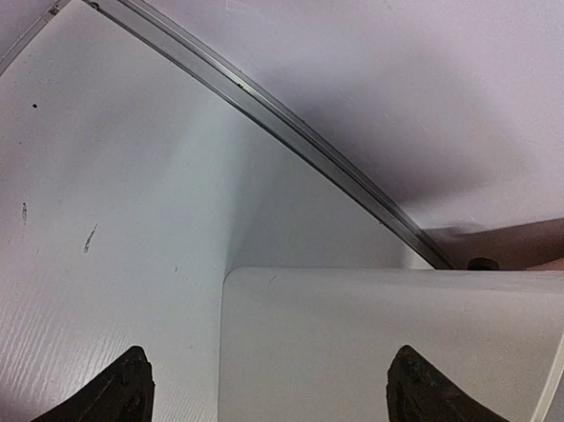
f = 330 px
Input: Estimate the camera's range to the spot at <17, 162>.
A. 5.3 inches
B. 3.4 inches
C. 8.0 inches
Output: C. 8.0 inches
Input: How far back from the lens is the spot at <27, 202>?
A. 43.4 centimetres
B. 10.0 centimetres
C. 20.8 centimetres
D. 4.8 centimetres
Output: C. 20.8 centimetres
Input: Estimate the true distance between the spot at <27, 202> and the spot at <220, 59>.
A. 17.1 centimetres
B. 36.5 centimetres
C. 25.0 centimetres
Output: C. 25.0 centimetres
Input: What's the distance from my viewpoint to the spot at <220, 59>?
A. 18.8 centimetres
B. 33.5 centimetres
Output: B. 33.5 centimetres
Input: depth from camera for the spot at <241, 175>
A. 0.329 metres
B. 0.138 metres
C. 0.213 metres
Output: A. 0.329 metres
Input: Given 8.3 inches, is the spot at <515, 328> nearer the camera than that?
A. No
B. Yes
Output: B. Yes
